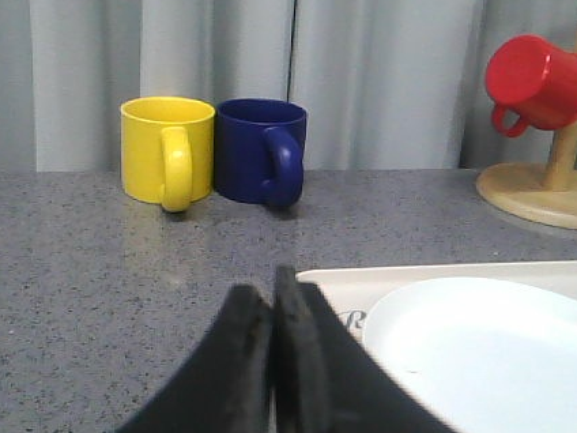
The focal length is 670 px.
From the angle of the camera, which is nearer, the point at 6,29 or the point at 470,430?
the point at 470,430

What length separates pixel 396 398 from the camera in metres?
0.081

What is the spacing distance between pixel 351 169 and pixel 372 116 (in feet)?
0.203

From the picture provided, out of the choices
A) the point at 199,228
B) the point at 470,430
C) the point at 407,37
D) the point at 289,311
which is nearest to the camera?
the point at 289,311

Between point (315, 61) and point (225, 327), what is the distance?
1.928 ft

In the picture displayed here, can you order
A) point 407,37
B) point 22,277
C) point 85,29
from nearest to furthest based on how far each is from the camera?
point 22,277 < point 85,29 < point 407,37

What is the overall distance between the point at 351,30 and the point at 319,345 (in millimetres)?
616

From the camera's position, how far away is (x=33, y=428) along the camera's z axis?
1.150 feet

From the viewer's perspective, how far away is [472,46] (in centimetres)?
69.1

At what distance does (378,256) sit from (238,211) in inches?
5.52

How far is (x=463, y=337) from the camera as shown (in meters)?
0.452

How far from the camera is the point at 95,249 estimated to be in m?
0.530

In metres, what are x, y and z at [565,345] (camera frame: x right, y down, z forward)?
(0.180, 0.083, 0.449)

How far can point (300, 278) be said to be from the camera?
0.492 m

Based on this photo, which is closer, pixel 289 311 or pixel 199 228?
pixel 289 311

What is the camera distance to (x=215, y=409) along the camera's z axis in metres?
0.078

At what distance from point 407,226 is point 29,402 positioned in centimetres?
35.6

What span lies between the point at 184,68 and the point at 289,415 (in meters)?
0.588

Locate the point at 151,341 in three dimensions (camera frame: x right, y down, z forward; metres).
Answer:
(-0.086, 0.078, 0.424)

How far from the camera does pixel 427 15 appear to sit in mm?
671

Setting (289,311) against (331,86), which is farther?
(331,86)

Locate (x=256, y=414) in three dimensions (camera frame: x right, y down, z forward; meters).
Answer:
(-0.004, 0.025, 0.087)

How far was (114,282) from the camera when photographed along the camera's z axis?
48.6 centimetres
